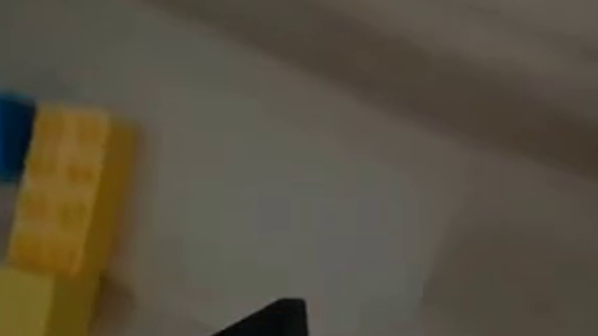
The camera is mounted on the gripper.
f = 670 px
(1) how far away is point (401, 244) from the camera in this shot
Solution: 26 cm
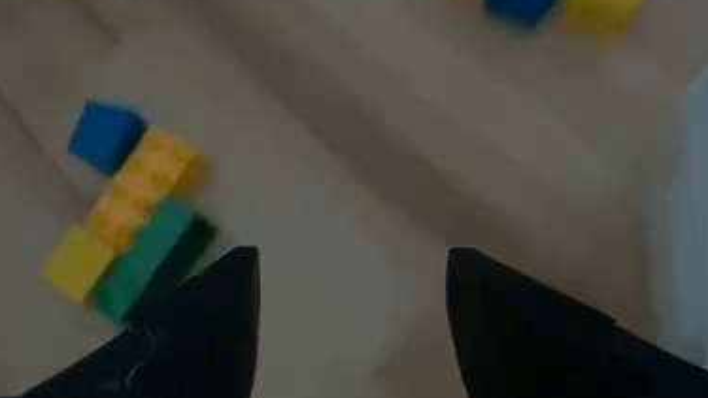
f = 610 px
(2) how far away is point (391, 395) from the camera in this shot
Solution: 28 cm
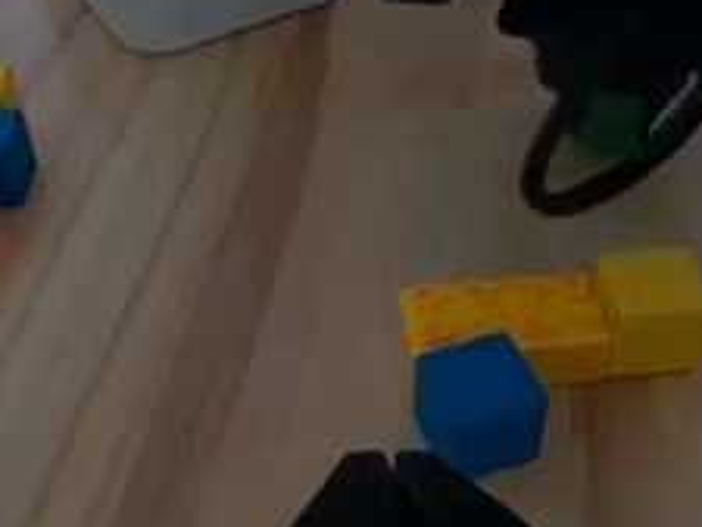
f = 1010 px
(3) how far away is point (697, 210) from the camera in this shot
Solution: 40 cm
